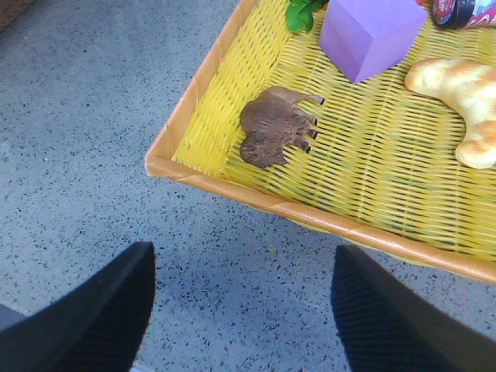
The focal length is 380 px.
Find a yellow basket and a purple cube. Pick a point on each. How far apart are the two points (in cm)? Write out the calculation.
Yellow basket: at (381, 182), depth: about 30.1 cm
Purple cube: at (367, 35), depth: about 31.5 cm
Gap across the image: about 12.1 cm
Depth gap = 31.5 - 30.1 = 1.4 cm
Total distance = sqrt(gap across the image^2 + depth gap^2) = sqrt(12.1^2 + 1.4^2) = 12.2 cm
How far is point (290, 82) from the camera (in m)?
0.36
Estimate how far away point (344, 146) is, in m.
0.32
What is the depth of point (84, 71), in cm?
36.2
